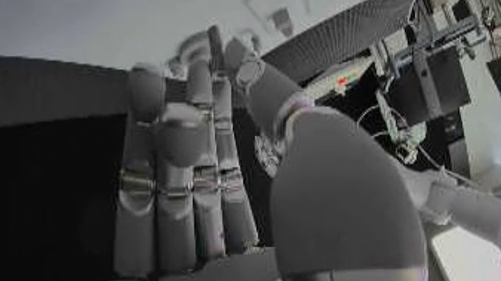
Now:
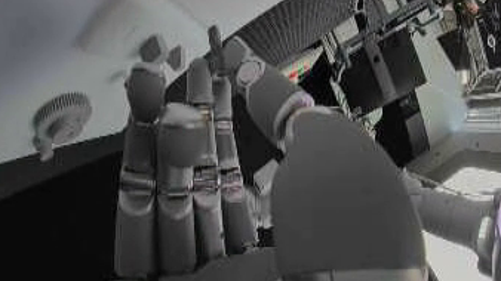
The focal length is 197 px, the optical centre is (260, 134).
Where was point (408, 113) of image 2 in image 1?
[453, 138]
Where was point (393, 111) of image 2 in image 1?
[439, 133]
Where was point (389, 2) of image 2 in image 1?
[439, 19]
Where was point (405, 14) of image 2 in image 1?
[454, 32]
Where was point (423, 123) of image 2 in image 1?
[465, 150]
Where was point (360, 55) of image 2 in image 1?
[409, 69]
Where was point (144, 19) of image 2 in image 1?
out of view
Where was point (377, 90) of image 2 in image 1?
[423, 105]
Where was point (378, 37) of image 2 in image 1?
[427, 53]
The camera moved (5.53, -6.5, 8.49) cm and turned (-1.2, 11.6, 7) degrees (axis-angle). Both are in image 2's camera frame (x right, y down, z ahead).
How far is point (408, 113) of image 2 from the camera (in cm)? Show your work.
In image 1: (453, 138)
Lens distortion: too large to triangulate
Estimated depth: about 295.3 cm
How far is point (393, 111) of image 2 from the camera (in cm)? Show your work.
In image 1: (439, 133)
Lens distortion: too large to triangulate
Estimated depth: about 304.4 cm
